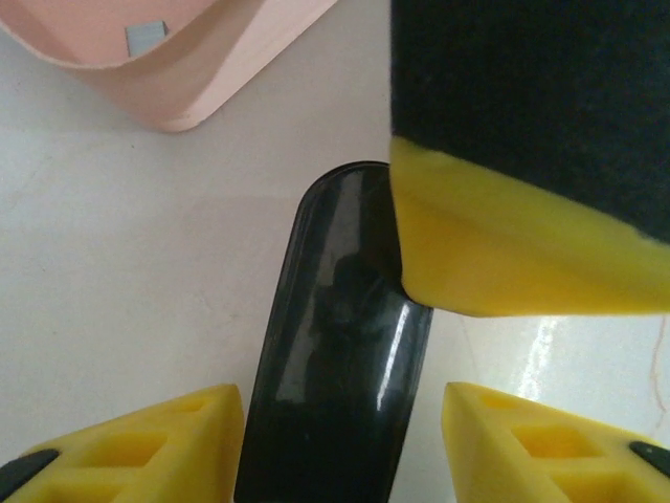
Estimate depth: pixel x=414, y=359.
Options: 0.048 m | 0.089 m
0.089 m

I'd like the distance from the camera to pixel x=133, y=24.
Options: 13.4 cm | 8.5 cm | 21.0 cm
13.4 cm

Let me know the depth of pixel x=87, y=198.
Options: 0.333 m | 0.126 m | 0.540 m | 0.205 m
0.126 m

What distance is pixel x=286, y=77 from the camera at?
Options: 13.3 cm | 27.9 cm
13.3 cm

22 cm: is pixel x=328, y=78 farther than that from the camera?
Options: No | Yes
No

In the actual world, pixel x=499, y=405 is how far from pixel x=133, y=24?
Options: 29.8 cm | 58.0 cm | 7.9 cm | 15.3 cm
15.3 cm

